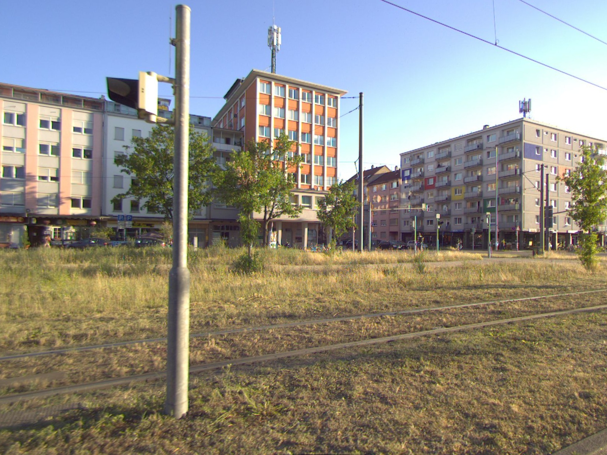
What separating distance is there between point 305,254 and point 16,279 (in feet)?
43.4

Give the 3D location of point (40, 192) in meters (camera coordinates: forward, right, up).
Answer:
(45.20, -30.68, 3.96)

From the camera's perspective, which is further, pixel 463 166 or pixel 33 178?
pixel 463 166

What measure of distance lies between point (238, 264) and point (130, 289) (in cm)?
510

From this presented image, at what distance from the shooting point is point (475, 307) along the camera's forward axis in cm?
778

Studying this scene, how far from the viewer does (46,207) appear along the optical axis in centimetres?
4537

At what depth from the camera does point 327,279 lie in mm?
12797

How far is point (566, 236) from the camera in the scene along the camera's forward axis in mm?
65837

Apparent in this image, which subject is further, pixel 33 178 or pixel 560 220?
pixel 560 220

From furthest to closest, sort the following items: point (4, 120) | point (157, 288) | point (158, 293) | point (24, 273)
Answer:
point (4, 120) → point (24, 273) → point (157, 288) → point (158, 293)

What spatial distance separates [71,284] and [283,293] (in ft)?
18.9

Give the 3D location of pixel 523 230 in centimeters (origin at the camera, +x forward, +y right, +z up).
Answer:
(6406, 3878, -48)

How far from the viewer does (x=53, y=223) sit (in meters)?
45.7

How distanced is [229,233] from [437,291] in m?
47.1

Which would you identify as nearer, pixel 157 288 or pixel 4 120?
pixel 157 288

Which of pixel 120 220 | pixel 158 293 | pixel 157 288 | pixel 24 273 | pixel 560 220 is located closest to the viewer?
pixel 158 293

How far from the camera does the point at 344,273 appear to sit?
1282 centimetres

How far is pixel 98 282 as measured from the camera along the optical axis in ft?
36.3

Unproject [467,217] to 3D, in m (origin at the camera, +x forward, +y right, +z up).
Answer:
(69.82, 31.31, 1.88)

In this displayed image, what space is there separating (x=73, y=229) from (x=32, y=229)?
431cm

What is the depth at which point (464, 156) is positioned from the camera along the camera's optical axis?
70.3 m

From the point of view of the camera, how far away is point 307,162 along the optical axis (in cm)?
5302

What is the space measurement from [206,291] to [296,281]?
358 cm
